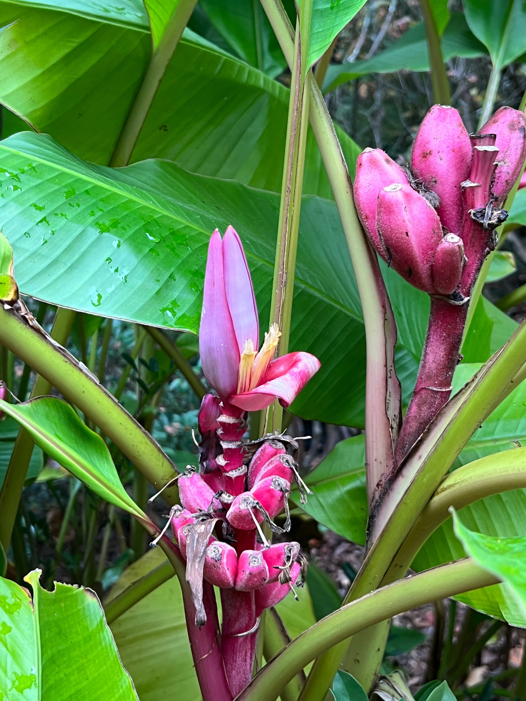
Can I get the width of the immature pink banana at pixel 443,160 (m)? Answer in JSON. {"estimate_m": 0.031}
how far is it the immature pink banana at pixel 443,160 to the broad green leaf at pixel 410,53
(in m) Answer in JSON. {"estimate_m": 0.485}
